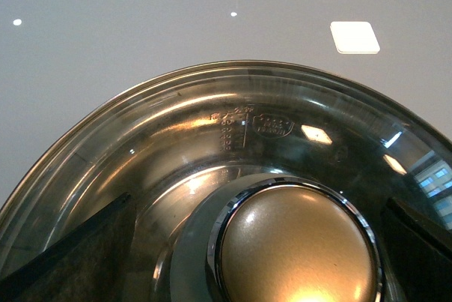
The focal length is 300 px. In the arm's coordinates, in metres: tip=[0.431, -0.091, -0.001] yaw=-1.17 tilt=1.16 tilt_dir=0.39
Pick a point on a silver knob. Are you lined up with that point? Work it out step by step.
Silver knob: at (298, 254)
Where the gripper would land if lowered vertically: (256, 205)
Offset right in the image ≈ 0.008 m
Offset up in the image ≈ -0.021 m
Image right, in the arm's axes = (cos(yaw), sin(yaw)) = (cos(-1.17), sin(-1.17)) = (0.390, -0.921)
Image up, in the arm's axes = (-sin(yaw), cos(yaw)) = (0.921, 0.390)
Move = offset right × image right + offset up × image up = 0.008 × (0.390, -0.921) + (-0.021) × (0.921, 0.390) = (-0.016, -0.016) m
Target = tip + move = (0.431, -0.091) + (-0.016, -0.016) = (0.415, -0.107) m
Distance to move = √((-0.016)² + (-0.016)²) = 0.023 m
Lined up (within 0.02 m)? 0.023 ≥ 0.02, so no
